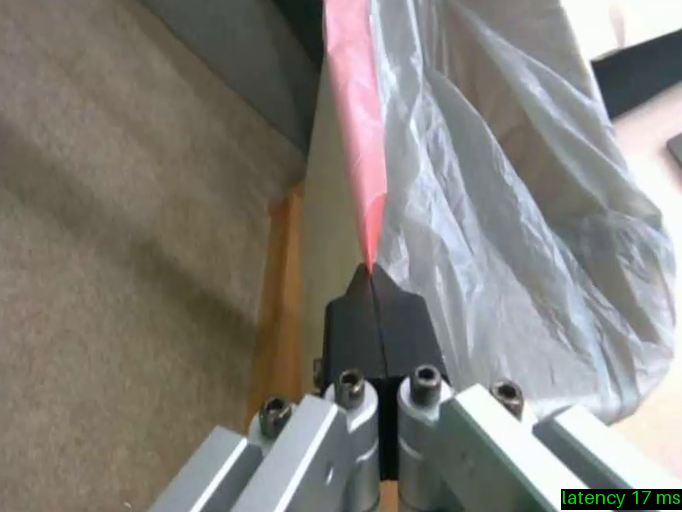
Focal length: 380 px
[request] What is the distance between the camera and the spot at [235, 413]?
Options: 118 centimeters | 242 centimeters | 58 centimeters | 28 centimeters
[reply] 58 centimeters
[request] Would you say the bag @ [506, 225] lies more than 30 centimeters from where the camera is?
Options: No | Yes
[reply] No
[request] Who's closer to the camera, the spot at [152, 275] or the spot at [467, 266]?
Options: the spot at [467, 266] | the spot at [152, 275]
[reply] the spot at [467, 266]
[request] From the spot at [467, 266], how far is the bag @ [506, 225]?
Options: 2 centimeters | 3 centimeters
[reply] 3 centimeters
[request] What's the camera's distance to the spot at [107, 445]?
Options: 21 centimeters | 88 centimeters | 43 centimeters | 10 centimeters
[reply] 43 centimeters
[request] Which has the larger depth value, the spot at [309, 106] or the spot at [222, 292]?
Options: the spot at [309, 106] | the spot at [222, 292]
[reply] the spot at [309, 106]
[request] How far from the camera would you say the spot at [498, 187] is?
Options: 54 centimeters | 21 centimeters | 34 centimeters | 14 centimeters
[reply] 21 centimeters
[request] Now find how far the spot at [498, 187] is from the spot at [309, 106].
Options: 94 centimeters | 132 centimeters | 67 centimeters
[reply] 67 centimeters
